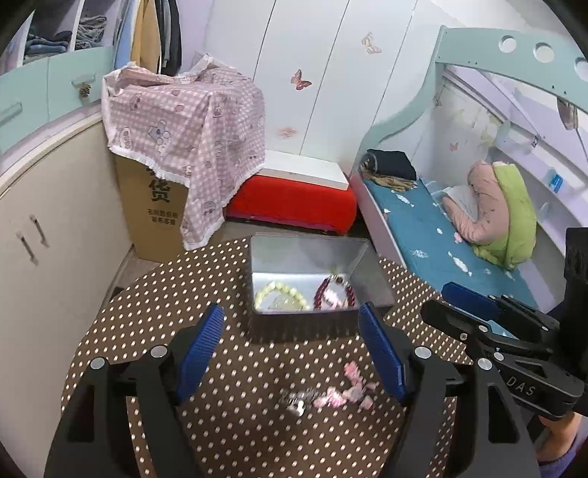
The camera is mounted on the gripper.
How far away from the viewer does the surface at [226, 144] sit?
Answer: 0.783 m.
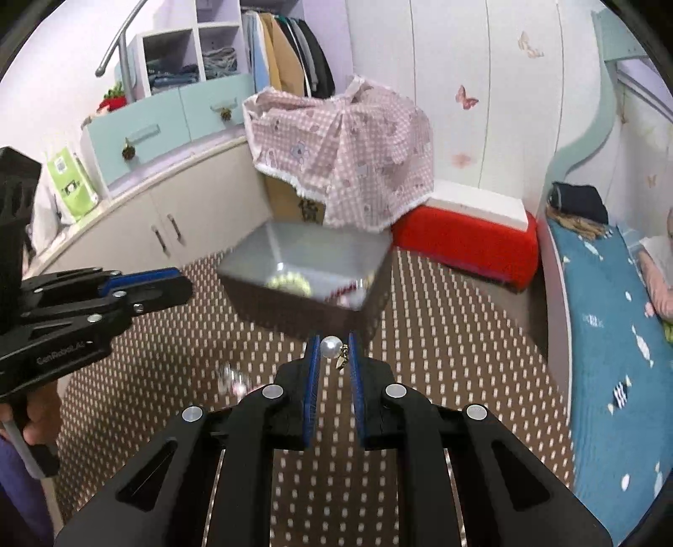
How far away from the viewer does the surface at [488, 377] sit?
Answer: 0.183 m.
